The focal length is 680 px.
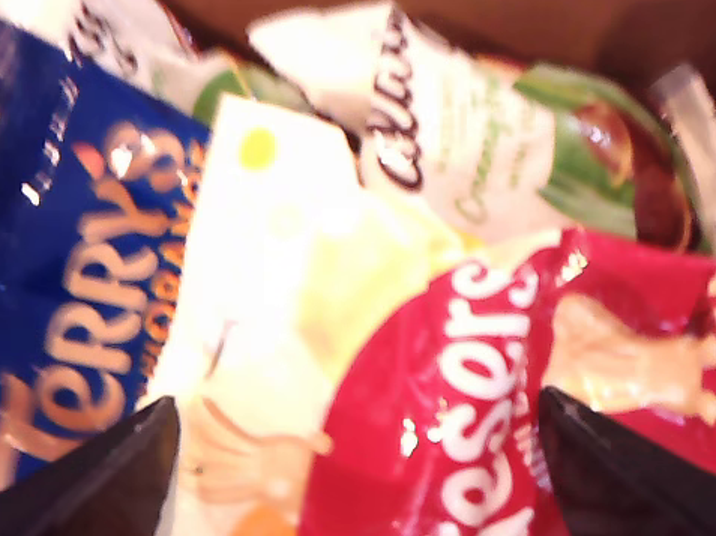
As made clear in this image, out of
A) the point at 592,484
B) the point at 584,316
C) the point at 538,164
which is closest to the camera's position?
the point at 592,484

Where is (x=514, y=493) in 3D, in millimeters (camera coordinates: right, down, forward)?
(28, 40, 122)

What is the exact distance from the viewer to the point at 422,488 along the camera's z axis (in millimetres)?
115

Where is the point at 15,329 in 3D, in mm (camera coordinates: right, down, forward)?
(-64, 11, 125)

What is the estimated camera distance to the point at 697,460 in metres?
0.131

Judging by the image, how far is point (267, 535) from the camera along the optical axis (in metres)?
0.117

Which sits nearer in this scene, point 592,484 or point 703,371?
point 592,484

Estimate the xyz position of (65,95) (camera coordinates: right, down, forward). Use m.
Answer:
(-0.062, -0.036, 0.141)

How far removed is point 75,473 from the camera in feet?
0.318

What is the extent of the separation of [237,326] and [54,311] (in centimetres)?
3.7

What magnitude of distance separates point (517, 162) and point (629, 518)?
0.079 meters

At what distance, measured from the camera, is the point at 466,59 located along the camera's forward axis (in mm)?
161

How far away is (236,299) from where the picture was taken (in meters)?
0.128

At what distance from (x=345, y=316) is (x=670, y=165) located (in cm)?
9.8

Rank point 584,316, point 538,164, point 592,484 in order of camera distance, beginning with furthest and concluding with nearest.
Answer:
point 538,164, point 584,316, point 592,484

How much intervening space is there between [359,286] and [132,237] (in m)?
0.052

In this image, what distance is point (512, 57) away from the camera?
216 mm

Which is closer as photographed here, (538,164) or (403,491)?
(403,491)

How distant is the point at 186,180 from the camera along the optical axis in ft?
0.494

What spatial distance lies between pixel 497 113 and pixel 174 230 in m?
0.076

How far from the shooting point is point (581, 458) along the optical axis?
0.113 meters

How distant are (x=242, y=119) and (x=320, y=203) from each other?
0.028m
